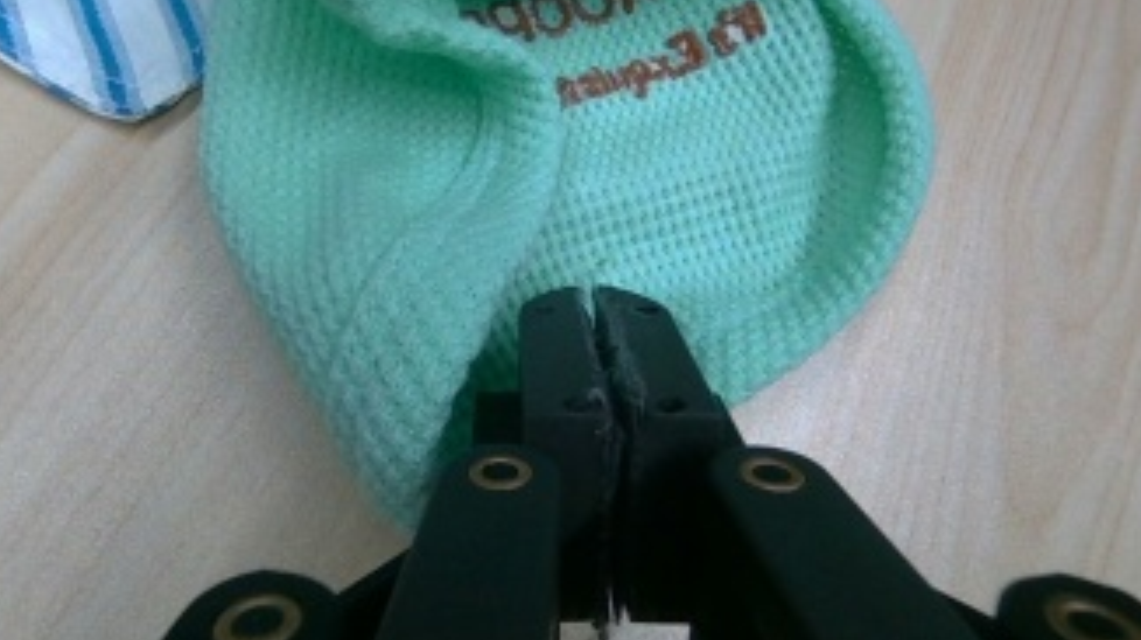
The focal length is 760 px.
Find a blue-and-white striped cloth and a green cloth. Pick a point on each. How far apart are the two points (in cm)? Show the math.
Blue-and-white striped cloth: at (85, 5), depth ≈ 12.5 cm
Green cloth: at (565, 85), depth ≈ 11.1 cm
Difference across the image ≈ 8.0 cm
Depth difference = 12.5 - 11.1 = 1.4 cm
Straight-line distance = √(difference across the image² + depth difference²) = √(8.0² + 1.4²) = 8.1 cm
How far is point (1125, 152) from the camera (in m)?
0.15
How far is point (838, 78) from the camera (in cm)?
11.9
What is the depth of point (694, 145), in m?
0.11
